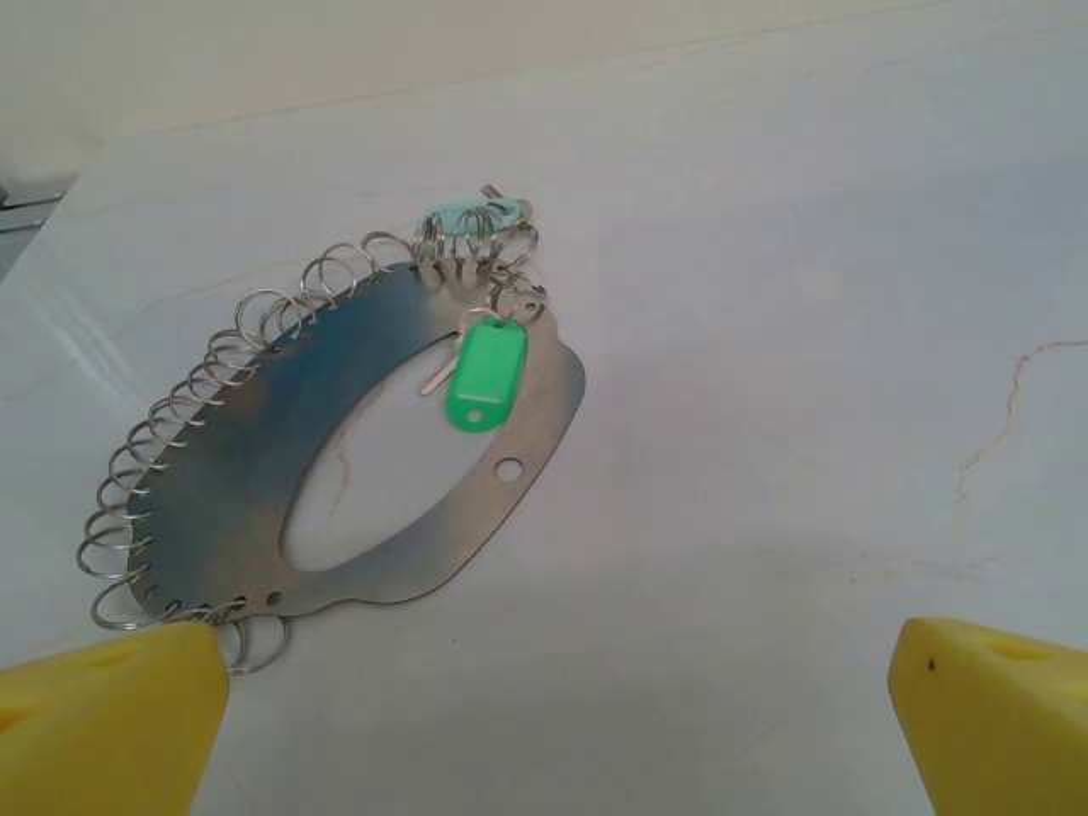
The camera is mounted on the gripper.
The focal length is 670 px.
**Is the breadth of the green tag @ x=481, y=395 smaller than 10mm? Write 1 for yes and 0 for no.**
0

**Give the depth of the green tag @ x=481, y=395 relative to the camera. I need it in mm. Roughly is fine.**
220mm

